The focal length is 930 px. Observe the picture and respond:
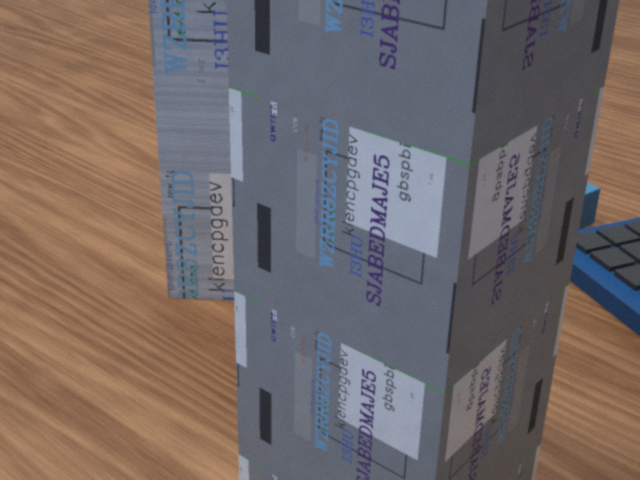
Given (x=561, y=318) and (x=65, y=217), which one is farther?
(x=65, y=217)

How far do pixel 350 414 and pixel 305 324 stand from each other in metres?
0.029

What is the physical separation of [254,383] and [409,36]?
5.12 inches

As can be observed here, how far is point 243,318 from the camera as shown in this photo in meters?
0.282

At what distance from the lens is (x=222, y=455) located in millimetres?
362

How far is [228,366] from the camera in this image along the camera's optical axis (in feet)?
1.352

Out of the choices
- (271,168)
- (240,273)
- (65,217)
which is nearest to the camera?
(271,168)

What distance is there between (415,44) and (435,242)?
0.156 feet

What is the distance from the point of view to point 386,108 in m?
0.218

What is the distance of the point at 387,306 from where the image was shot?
0.792 ft

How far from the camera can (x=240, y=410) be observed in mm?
301

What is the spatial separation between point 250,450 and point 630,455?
0.158 metres

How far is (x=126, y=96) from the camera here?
70.7cm

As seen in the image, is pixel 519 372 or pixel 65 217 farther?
pixel 65 217

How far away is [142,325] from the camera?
1.439ft

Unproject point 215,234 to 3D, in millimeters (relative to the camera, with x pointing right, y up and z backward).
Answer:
(-49, 3, -440)

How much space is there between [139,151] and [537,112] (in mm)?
426

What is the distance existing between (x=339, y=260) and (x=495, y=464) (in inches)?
3.61

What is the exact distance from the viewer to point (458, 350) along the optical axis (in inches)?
9.35

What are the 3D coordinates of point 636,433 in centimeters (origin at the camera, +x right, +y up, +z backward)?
(12.9, -7.9, -37.9)

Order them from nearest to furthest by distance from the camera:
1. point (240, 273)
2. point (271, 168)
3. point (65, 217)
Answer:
point (271, 168)
point (240, 273)
point (65, 217)

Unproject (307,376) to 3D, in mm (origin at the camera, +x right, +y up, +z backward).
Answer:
(-4, -40, -273)
